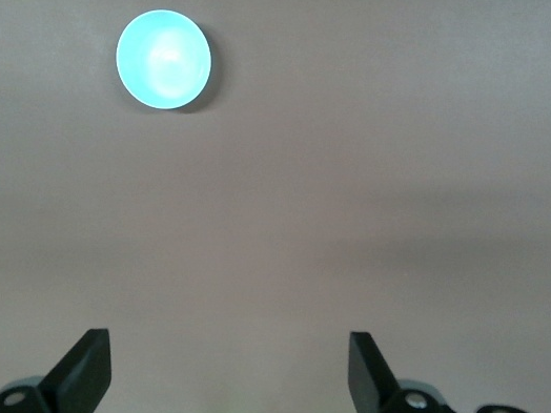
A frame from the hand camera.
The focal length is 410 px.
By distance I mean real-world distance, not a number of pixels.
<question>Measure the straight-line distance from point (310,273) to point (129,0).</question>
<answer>Roughly 46.1cm</answer>
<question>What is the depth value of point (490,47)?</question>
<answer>Roughly 54.5cm</answer>
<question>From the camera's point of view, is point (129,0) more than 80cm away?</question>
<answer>No</answer>
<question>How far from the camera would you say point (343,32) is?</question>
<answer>Roughly 53.6cm</answer>
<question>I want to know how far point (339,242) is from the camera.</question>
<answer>Roughly 61.3cm</answer>
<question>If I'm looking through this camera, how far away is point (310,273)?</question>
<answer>Roughly 62.6cm</answer>
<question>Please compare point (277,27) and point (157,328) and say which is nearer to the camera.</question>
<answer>Point (277,27)</answer>
